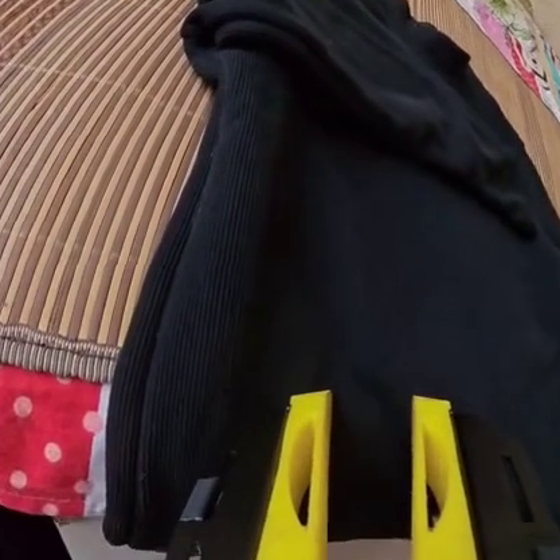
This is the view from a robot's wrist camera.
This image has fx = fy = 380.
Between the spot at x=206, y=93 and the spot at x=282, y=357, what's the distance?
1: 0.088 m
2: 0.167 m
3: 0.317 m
2
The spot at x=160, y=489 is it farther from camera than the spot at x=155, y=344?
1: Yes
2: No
2
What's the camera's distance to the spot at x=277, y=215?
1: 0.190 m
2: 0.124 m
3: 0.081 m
1
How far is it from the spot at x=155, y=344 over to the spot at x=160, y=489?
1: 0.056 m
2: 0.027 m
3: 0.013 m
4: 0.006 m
1
